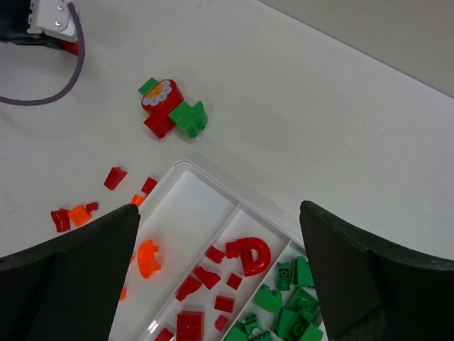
Question: fingertips to the white plastic tray at x=191, y=214 under 0.6 m?
Answer: yes

Question: Along the line the hand is pointing, how far ahead of the fingertips does the green block at x=191, y=120 lie?
Answer: 0.230 m

Question: With 0.03 m more along my pointing direction, would I still be short of the green lego brick at x=268, y=300?
Answer: no

Question: The distance from the gripper fingertips to the red plastic flower-printed brick at x=189, y=321 is what?
Answer: 0.265 m

Question: is the gripper right of the green block at x=191, y=120
Answer: yes

Question: what sideways move puts the gripper in line with the green lego brick at x=268, y=300?
Answer: right 0.053 m

